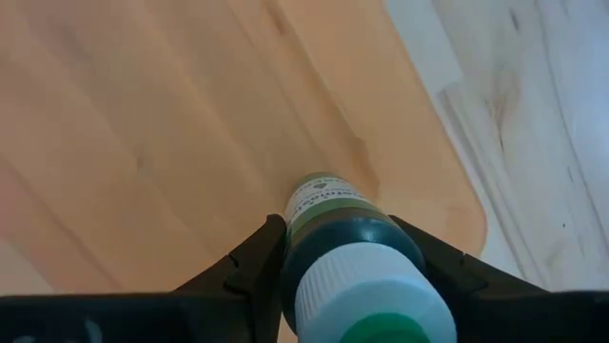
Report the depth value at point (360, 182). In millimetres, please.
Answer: 177 millimetres.
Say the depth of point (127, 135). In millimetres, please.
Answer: 146 millimetres.
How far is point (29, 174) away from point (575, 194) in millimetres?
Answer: 324 millimetres.
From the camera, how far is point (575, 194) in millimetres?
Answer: 215 millimetres.
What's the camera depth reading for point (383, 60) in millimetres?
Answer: 169 millimetres.
